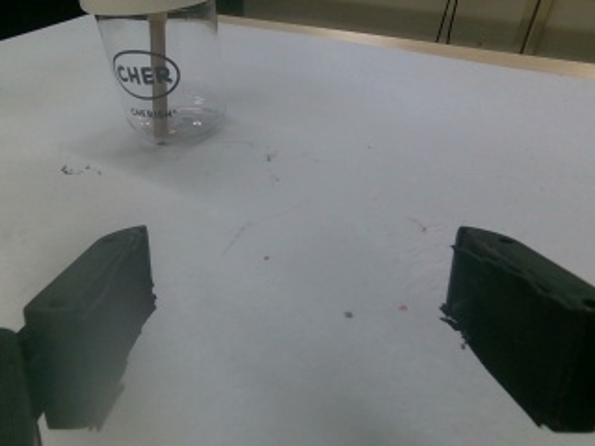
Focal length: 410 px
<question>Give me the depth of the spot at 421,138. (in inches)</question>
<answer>10.6</answer>
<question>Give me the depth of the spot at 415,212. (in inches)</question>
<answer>8.3</answer>
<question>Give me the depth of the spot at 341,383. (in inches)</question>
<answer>5.5</answer>
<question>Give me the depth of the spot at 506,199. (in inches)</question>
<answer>8.7</answer>
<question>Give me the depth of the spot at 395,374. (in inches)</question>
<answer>5.7</answer>
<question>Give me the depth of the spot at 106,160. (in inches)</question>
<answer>10.0</answer>
